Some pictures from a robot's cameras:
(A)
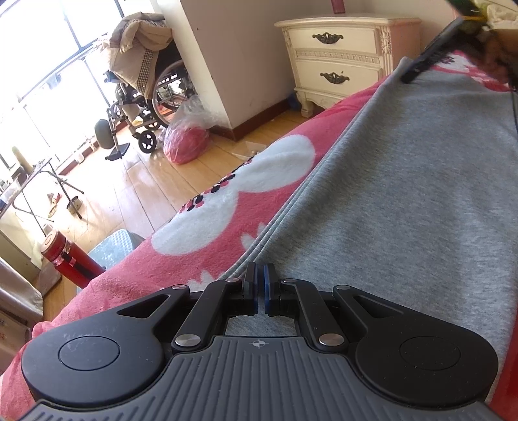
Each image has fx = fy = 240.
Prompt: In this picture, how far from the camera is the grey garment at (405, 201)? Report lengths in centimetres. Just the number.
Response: 16.6

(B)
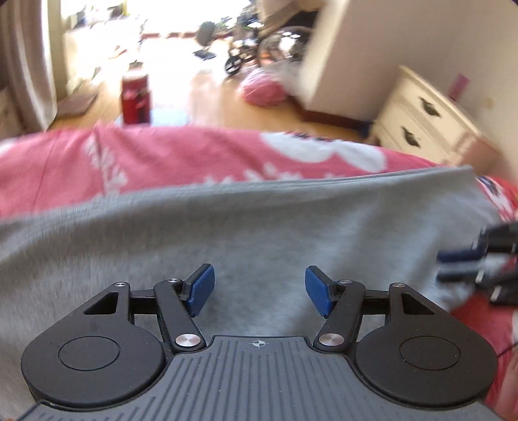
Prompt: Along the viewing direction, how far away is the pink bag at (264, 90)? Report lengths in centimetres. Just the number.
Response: 125.6

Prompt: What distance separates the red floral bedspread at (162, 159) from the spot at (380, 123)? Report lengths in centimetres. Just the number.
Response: 127.6

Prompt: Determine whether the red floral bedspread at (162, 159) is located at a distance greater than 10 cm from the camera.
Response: yes

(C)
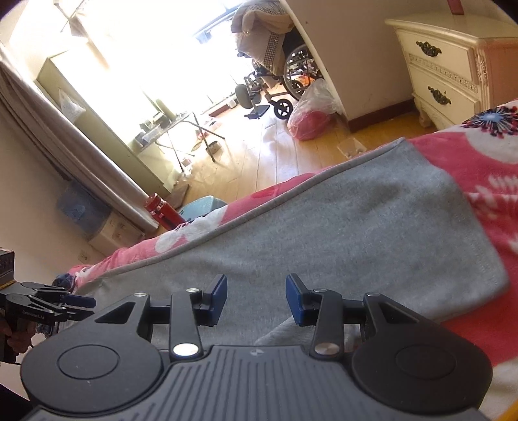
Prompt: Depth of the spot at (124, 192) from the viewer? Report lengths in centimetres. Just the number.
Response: 153.1

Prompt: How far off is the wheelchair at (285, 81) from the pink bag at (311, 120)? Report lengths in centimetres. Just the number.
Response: 36.4

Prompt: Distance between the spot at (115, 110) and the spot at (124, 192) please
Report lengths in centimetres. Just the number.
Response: 78.0

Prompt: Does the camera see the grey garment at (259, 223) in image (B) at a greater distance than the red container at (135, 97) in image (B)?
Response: no

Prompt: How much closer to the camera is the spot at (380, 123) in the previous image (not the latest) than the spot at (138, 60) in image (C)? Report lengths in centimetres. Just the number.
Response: 77.0

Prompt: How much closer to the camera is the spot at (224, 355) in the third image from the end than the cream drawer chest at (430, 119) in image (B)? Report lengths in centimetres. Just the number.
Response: 76.9

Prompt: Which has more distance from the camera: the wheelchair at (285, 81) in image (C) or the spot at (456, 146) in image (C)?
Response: wheelchair at (285, 81) in image (C)

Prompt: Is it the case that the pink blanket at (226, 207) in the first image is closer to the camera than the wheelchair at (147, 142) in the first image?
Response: yes

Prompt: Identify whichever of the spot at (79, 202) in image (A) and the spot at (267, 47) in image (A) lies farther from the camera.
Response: spot at (79, 202) in image (A)

